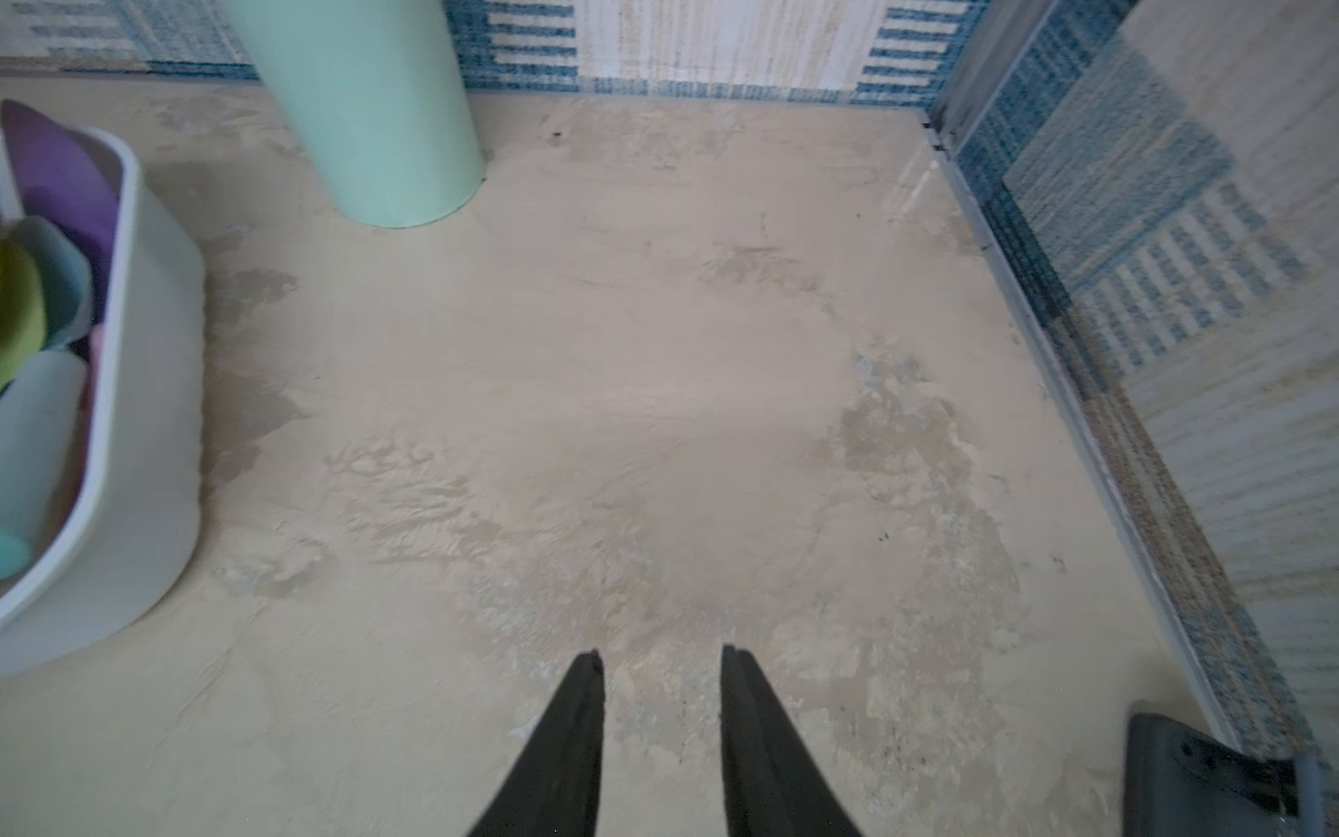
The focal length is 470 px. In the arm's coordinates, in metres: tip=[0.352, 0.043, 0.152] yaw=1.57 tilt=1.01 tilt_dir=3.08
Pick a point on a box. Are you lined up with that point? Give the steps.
Box: at (145, 435)
Going straight down, the gripper lands at: (632, 702)
Offset right in the image ≈ -0.209 m
Offset up in the image ≈ 0.087 m
Image right, in the arm's axes = (cos(yaw), sin(yaw)) = (cos(1.57), sin(1.57)) = (0.001, 1.000)
Image up, in the arm's axes = (-sin(yaw), cos(yaw)) = (-1.000, 0.001)
Move = offset right * image right + offset up * image up = -0.209 * (0.001, 1.000) + 0.087 * (-1.000, 0.001) = (-0.087, -0.209) m
Goal = tip + move = (0.352, 0.043) + (-0.087, -0.209) = (0.265, -0.166) m
Distance to move = sqrt((-0.087)^2 + (-0.209)^2) = 0.226 m
Lined up (within 0.02 m)? 0.226 >= 0.02, so no
